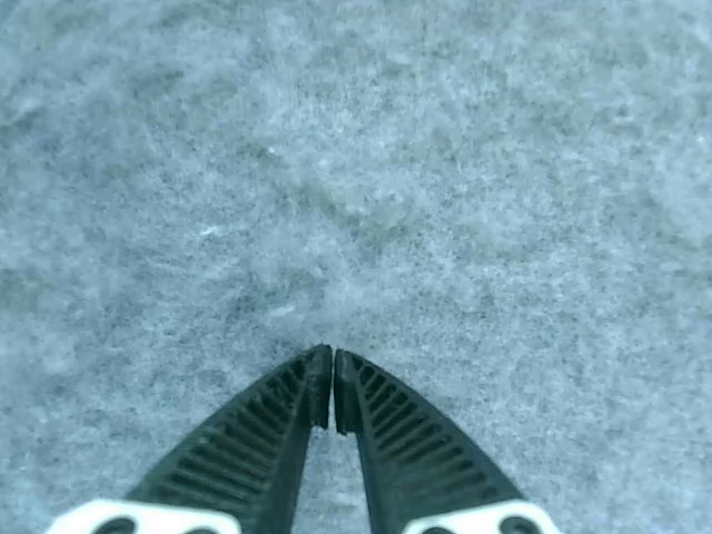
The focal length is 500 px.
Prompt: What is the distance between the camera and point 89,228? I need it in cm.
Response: 14.2

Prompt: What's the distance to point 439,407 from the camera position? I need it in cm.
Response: 13.2

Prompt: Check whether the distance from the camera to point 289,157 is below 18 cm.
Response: Yes

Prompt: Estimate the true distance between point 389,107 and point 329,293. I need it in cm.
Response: 5.6

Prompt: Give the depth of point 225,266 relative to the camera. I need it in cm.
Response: 13.9

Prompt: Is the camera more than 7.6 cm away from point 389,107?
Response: Yes

